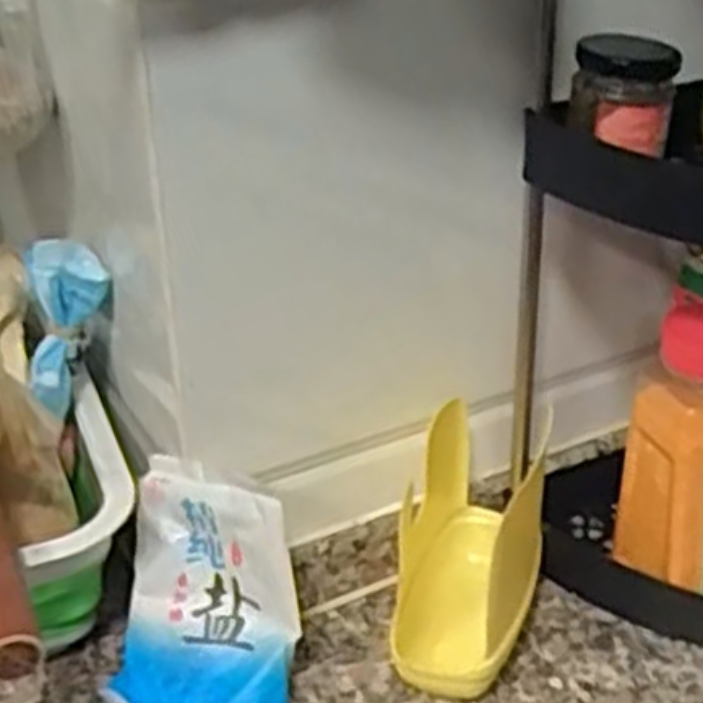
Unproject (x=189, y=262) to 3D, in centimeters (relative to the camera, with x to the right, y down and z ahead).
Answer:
(-8.9, -5.0, 64.6)

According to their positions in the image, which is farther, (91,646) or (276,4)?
(91,646)

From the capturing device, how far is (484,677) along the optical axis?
683 mm

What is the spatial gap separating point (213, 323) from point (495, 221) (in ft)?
0.596

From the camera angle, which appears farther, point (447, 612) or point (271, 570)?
point (447, 612)

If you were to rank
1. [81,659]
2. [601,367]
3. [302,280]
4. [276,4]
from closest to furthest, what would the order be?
[276,4], [302,280], [81,659], [601,367]

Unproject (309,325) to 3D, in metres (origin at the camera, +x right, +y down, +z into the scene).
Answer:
(-0.025, -0.016, 0.693)

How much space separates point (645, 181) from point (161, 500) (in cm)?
35.3

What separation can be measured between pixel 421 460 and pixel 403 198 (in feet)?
0.619

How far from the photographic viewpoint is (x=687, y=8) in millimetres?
746

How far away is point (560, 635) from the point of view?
2.430ft

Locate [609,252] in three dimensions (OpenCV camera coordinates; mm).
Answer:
(177, -68, 773)

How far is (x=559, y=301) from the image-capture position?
2.550 feet

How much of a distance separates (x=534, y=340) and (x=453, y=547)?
155mm

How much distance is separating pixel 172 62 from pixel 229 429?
0.735ft

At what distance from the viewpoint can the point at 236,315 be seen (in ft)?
2.199

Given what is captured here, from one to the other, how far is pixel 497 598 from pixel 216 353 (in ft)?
0.711

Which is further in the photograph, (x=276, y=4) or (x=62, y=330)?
(x=62, y=330)

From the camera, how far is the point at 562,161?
681 mm

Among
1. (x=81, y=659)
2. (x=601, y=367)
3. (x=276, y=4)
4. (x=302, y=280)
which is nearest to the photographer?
(x=276, y=4)

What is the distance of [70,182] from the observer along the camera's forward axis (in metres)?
1.008

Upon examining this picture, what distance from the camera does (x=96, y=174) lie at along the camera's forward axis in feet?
3.226

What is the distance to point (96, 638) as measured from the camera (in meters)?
0.761
